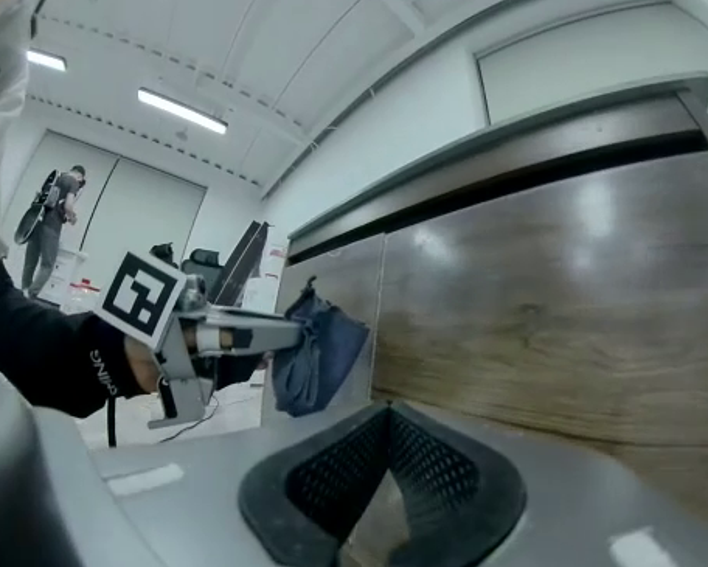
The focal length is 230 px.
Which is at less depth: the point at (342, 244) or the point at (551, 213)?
the point at (551, 213)

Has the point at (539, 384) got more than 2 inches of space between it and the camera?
yes

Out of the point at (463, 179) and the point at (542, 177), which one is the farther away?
the point at (463, 179)

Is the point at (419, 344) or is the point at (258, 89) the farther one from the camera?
the point at (258, 89)

